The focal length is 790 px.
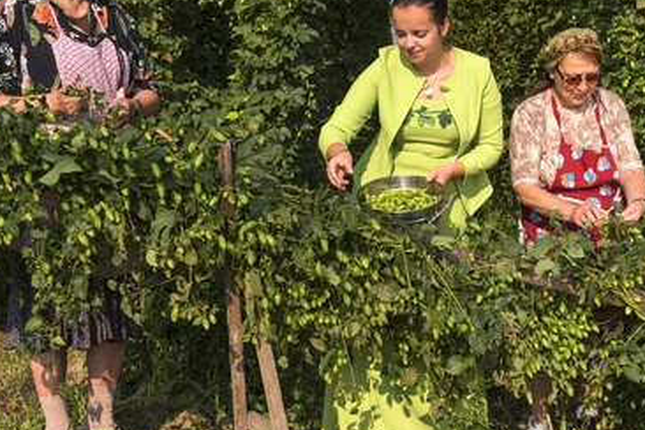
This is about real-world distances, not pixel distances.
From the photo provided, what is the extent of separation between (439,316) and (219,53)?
20.0ft

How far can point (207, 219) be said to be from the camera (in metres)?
2.46

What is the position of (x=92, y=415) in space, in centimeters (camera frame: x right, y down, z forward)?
(-90, 79, 332)

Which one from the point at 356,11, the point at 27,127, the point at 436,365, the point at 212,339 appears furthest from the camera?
the point at 356,11

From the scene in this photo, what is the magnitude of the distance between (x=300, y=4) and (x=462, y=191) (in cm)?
399

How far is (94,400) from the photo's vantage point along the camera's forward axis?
3.30 m

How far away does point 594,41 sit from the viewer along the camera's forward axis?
308cm

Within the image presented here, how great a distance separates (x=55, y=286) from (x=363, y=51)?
9.27 m

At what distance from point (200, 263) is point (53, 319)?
689 mm

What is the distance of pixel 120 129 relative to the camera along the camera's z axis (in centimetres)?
258

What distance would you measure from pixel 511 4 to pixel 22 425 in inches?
332

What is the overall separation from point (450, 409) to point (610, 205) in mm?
1170

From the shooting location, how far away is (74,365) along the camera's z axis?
4.87 metres

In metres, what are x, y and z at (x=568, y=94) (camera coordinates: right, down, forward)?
(1.04, -0.51, 3.21)

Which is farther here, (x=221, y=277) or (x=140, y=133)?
(x=221, y=277)

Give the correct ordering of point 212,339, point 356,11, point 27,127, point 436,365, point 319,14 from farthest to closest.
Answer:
point 356,11, point 319,14, point 212,339, point 436,365, point 27,127

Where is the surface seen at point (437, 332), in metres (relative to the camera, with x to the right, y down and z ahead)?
(0.39, 0.39, 2.64)

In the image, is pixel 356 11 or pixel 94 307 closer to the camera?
pixel 94 307

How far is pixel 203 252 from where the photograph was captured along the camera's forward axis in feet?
8.17

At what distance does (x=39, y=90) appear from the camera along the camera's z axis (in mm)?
2460

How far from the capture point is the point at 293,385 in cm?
416

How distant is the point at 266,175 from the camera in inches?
99.8

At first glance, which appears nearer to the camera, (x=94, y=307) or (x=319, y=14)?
(x=94, y=307)
